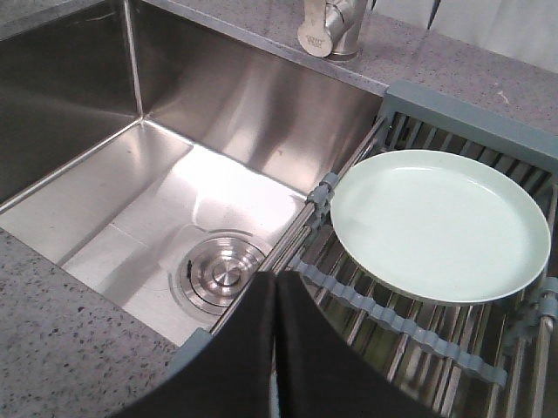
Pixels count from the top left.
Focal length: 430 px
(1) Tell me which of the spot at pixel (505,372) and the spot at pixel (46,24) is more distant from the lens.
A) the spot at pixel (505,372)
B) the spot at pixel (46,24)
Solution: B
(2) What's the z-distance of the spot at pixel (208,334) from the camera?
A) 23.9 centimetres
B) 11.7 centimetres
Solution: A
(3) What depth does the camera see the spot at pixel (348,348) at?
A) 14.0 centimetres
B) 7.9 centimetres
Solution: B
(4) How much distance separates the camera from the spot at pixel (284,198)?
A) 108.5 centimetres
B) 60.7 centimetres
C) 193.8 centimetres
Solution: B
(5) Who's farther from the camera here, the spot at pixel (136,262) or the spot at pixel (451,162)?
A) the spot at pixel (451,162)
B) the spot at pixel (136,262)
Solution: B
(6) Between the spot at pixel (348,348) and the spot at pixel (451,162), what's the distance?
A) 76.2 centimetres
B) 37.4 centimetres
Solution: B
